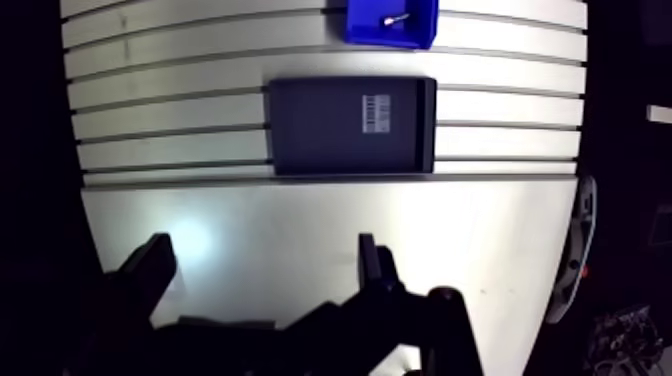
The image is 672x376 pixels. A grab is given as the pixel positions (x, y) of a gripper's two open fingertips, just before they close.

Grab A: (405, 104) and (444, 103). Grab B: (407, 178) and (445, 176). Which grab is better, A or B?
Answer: A

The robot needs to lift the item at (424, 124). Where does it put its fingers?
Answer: [[351, 67], [352, 88]]

